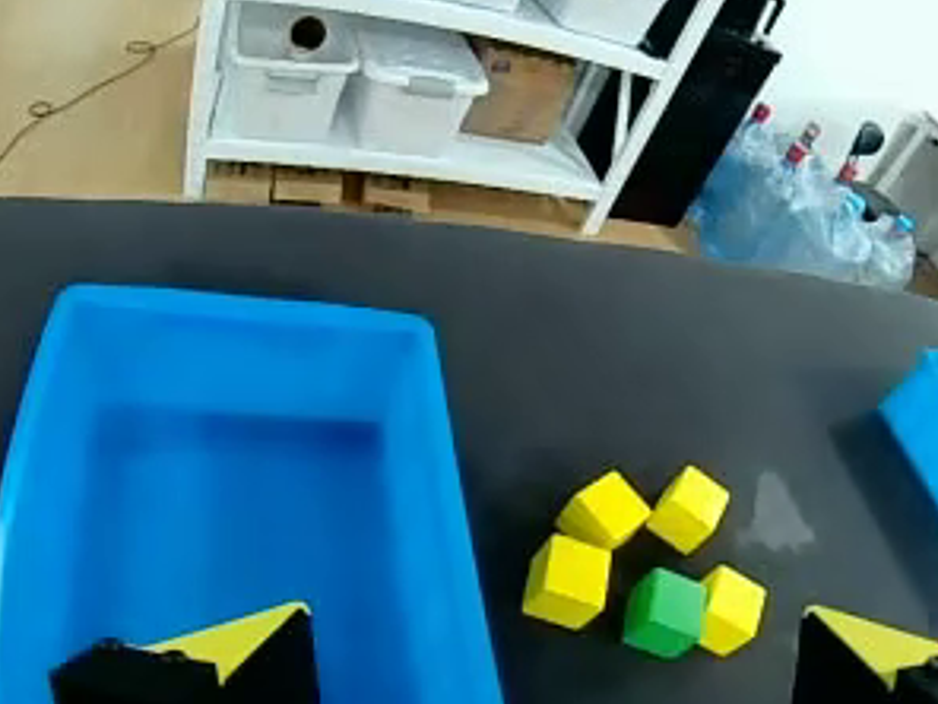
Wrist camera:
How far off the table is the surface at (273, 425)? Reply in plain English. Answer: Its height is 0.0 centimeters.
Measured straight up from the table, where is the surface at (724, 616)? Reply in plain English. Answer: It's 2.9 centimeters up.
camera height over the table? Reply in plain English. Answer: The camera is at 27.4 centimeters.
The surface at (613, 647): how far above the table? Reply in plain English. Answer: It's 0.0 centimeters up.
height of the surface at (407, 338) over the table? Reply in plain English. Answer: Its height is 6.7 centimeters.
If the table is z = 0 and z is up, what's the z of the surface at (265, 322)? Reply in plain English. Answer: Its height is 6.7 centimeters.
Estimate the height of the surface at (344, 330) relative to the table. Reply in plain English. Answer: It's 6.7 centimeters up.
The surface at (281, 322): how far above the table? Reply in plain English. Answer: It's 6.8 centimeters up.
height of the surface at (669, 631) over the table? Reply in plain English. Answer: Its height is 2.3 centimeters.
